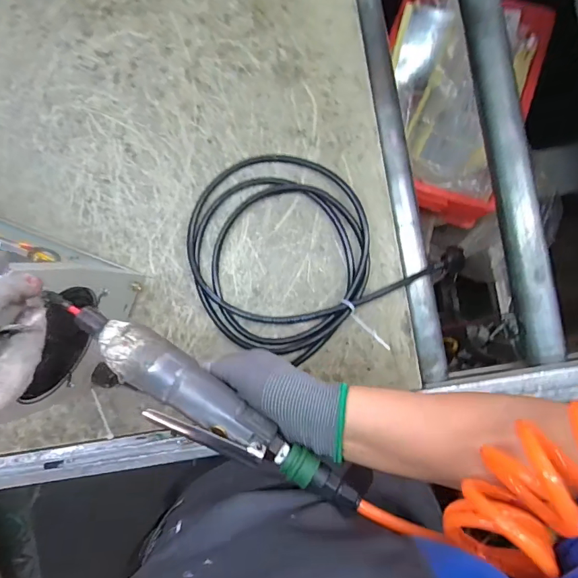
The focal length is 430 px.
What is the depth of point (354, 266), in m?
0.515
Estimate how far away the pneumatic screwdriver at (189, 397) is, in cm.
32.2
